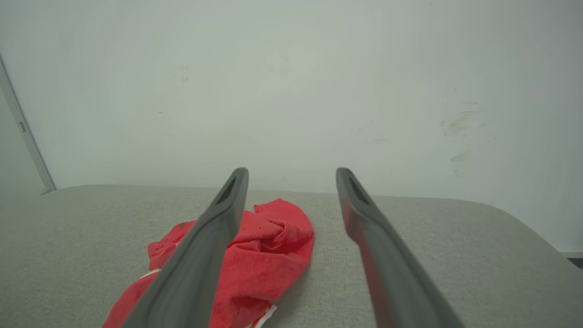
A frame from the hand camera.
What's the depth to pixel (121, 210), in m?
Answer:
Maybe 0.436 m.
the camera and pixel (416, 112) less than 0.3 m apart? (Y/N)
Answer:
N
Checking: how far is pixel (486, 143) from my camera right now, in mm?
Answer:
Roughly 558 mm.
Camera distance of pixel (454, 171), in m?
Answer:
0.599 m or so.
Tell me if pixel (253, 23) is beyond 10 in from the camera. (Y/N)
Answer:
Y
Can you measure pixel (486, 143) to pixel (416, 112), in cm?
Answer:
Best guess: 20.3 cm.
